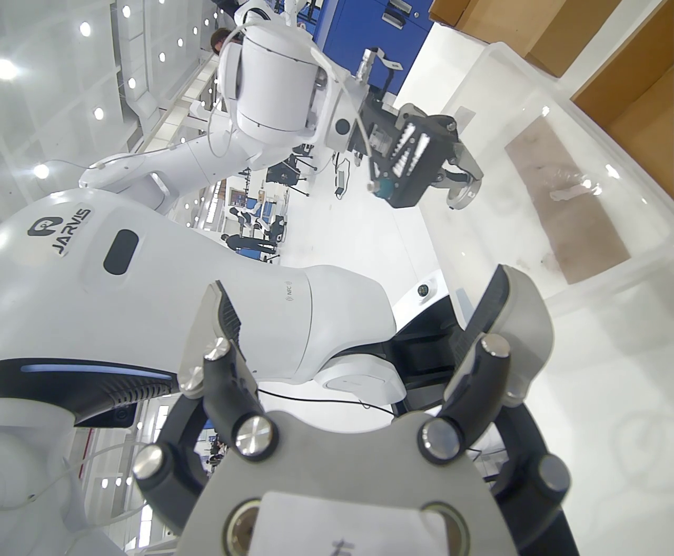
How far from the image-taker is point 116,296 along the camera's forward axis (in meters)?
0.263

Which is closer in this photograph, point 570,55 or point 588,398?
point 588,398

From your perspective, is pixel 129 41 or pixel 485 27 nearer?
pixel 485 27

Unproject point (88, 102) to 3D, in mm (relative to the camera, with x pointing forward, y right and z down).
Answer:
(3048, -3544, -2249)

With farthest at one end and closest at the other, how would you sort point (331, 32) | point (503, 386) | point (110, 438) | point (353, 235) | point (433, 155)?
point (110, 438) > point (353, 235) > point (331, 32) > point (433, 155) > point (503, 386)

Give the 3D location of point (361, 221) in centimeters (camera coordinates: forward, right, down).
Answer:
(217.7, 14.0, -39.0)

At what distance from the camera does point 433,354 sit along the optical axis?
0.877m

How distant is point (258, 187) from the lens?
3958 mm

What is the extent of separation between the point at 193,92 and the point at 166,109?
0.643 m

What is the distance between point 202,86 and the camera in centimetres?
487.0

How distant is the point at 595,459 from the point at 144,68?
6268 mm

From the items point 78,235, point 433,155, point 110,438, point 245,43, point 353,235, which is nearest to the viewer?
point 433,155

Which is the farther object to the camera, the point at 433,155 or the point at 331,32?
the point at 331,32

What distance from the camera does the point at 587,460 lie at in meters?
0.236

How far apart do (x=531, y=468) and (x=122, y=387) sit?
15.41 inches

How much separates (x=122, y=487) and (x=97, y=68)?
5759mm

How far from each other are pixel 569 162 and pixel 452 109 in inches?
6.41

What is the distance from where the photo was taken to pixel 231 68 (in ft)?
0.771

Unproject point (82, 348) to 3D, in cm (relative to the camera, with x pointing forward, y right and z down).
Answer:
(23.0, -26.6, 8.2)

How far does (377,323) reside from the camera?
1.659ft

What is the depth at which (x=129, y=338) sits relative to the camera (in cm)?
26.6

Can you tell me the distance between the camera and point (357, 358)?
0.489 meters

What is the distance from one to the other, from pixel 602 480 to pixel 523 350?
12.05 inches
